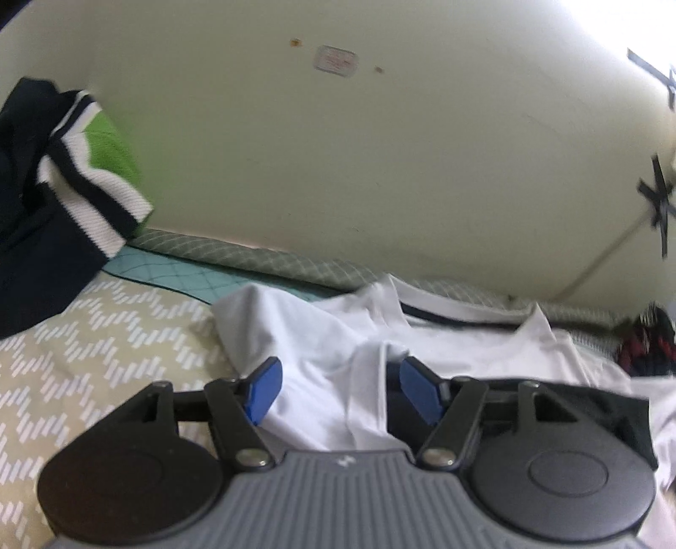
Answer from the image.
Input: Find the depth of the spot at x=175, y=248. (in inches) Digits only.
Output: 11.2
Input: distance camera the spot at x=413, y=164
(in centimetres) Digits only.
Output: 29.2
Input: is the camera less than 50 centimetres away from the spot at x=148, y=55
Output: Yep.
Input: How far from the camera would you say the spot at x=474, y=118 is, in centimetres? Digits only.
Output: 26.4
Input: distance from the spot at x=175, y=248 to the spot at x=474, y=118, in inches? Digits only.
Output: 12.8
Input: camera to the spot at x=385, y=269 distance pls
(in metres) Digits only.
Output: 0.349
